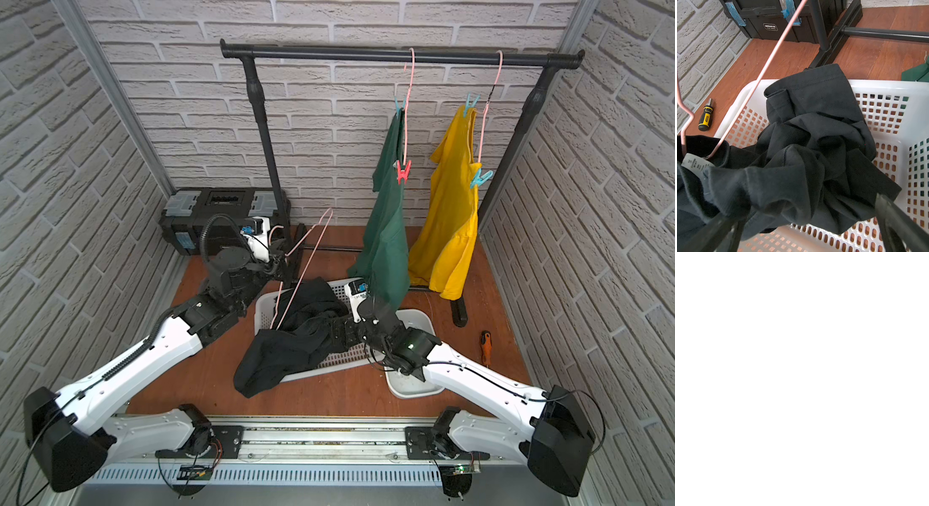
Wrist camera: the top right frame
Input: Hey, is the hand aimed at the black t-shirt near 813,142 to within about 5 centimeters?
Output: Yes.
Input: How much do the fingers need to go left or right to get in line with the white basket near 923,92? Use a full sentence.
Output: In the left-right direction, the white basket near 923,92 is displaced from the claw by 13.8 centimeters to the right.
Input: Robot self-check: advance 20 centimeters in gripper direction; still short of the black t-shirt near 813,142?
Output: No.
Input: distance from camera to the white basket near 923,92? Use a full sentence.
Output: In camera coordinates, the white basket near 923,92 has a depth of 17.6 centimeters.
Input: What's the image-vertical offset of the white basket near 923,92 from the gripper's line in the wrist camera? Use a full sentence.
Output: According to the wrist camera, the white basket near 923,92 sits relative to the claw's center line at 4.2 centimeters up.
